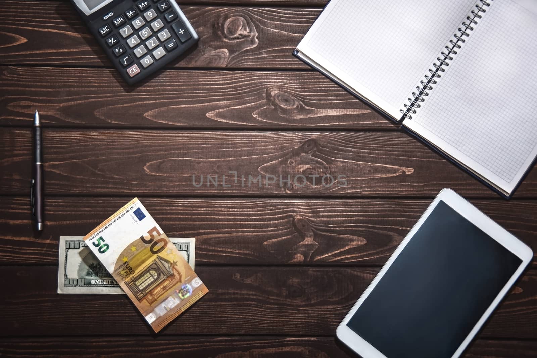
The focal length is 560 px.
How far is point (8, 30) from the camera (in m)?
0.657
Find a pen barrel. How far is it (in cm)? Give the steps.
Position in the image: (38, 192)
Endpoints: (38, 163), (39, 222)
Size in the image = sqrt((39 - 38)^2 + (222 - 163)^2) = 59 px
Physical size: about 6.7 cm
Distance from the camera = focal length * physical size / size in the image = 560 * 6.7 / 59 = 63.6 cm
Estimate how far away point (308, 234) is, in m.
0.658
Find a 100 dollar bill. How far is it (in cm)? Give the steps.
Position in the image: (92, 269)
Endpoints: (58, 273), (194, 252)
Size in the image = sqrt((194 - 58)^2 + (273 - 252)^2) = 138 px
Physical size: about 15.8 cm
Distance from the camera = focal length * physical size / size in the image = 560 * 15.8 / 138 = 64.1 cm
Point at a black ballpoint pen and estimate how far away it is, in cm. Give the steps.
Position in the image: (37, 177)
Endpoints: (36, 111), (37, 230)
Size in the image = sqrt((37 - 36)^2 + (230 - 111)^2) = 119 px
Physical size: about 13.6 cm
Distance from the camera = focal length * physical size / size in the image = 560 * 13.6 / 119 = 64.0 cm
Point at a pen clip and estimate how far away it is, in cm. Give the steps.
Position in the image: (32, 198)
Endpoints: (32, 179), (33, 218)
Size in the image = sqrt((33 - 32)^2 + (218 - 179)^2) = 39 px
Physical size: about 4.5 cm
Distance from the camera = focal length * physical size / size in the image = 560 * 4.5 / 39 = 64.6 cm
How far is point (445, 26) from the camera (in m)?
0.658
